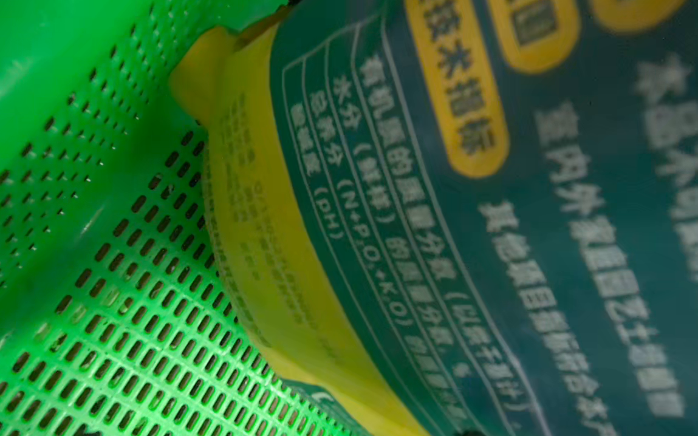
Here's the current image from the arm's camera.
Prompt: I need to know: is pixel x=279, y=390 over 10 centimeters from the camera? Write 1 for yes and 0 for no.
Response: 1

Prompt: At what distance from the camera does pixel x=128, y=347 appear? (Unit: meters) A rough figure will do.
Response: 0.15 meters.

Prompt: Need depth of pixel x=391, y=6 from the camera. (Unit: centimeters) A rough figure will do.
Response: 8 centimeters.

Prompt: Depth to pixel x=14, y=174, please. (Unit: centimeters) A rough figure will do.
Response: 8 centimeters.

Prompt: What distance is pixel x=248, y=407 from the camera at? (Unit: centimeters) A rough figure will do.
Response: 19 centimeters.

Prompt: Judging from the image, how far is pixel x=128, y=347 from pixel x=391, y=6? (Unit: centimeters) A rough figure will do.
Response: 15 centimeters.

